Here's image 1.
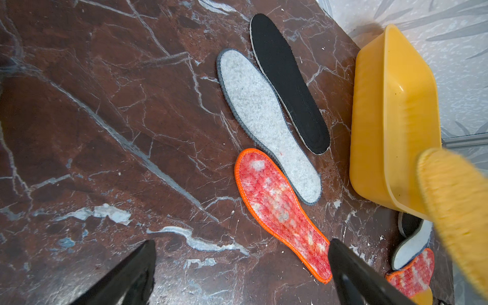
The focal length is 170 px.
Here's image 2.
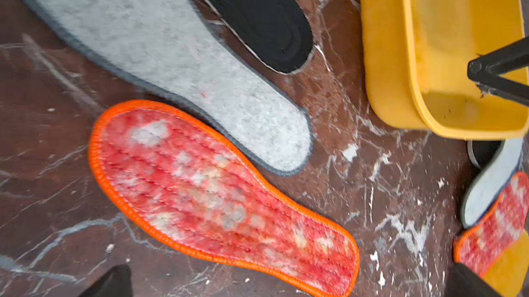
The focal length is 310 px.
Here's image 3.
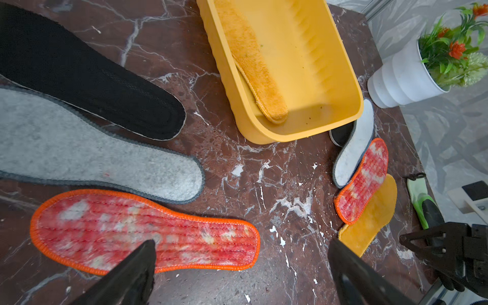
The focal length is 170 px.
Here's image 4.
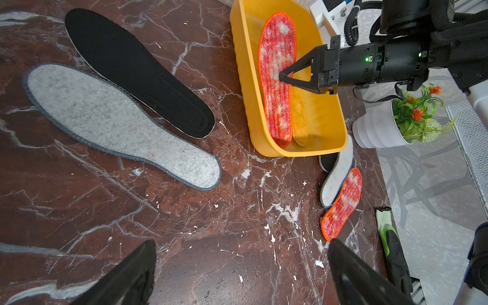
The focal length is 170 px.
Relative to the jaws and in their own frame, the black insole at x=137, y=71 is 15.7 centimetres to the left, 7.3 centimetres up and 21.5 centimetres forward.
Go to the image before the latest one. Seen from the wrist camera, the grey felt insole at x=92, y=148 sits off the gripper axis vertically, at 0.6 centimetres up.
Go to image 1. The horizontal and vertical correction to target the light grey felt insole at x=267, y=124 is 3.6 centimetres to the right and 0.7 centimetres up.
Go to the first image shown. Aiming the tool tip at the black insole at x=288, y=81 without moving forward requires 7.6 centimetres to the right and 5.7 centimetres up.
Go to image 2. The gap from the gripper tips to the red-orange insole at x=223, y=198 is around 13.7 centimetres.
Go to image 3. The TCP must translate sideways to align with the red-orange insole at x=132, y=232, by 12.1 centimetres to the left.
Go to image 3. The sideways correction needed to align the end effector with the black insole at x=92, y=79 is 17.7 centimetres to the left.
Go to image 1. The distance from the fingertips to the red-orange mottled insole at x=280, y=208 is 16.4 centimetres.
